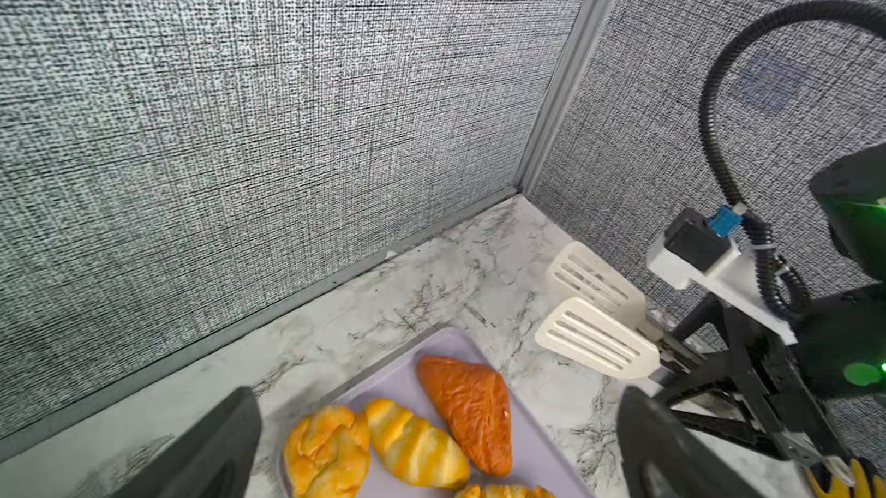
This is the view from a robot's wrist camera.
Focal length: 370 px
the croissant at (420, 453) observed depth: 7.0 cm
the croissant at (420, 453) physical width: 1.2 cm
the croissant at (420, 453) size along longest axis: 11.5 cm
